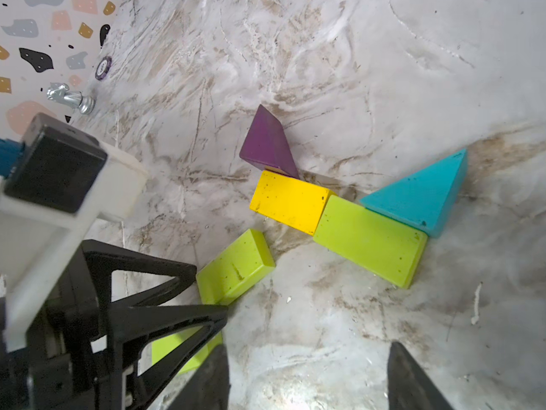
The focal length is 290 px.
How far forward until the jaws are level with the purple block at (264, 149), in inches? Approximately 5.0 in.
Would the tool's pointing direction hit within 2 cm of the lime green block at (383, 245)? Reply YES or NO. NO.
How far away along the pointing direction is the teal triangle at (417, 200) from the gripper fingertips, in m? About 0.062 m.
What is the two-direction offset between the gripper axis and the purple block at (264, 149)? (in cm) It's 3.2 cm left and 2.7 cm up in the gripper's frame.
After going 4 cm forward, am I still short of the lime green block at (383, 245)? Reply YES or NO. YES.
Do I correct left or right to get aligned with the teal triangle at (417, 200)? Should be right.
